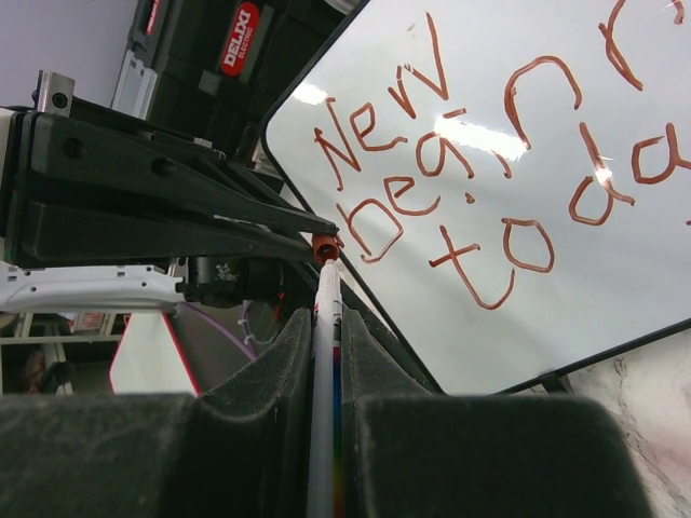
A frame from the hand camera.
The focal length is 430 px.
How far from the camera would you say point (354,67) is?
about 307 mm
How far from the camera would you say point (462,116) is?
about 282 mm
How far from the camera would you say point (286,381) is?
about 85 mm
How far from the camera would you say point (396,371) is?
about 92 mm
